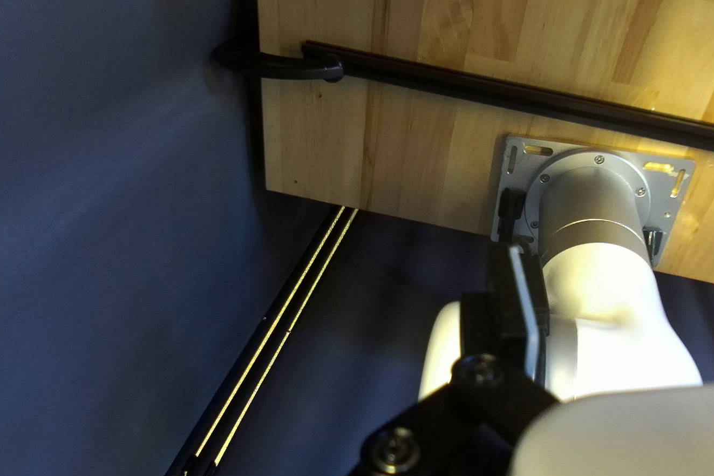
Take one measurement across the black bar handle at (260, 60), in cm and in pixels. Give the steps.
Physical size ≈ 11.9 cm
Opposite edges: (212, 54), (344, 71)
Apparent size = √((344 − 212)² + (71 − 54)²) = 133 px
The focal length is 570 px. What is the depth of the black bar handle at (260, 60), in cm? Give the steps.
Distance from the camera = focal length × physical size / apparent size = 570 × 11.9 / 133 = 51.0 cm
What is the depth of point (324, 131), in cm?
58.9
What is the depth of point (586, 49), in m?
0.507
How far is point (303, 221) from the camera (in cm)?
86.0
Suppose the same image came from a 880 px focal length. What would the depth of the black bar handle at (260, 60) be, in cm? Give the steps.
Distance from the camera = focal length × physical size / apparent size = 880 × 11.9 / 133 = 78.7 cm
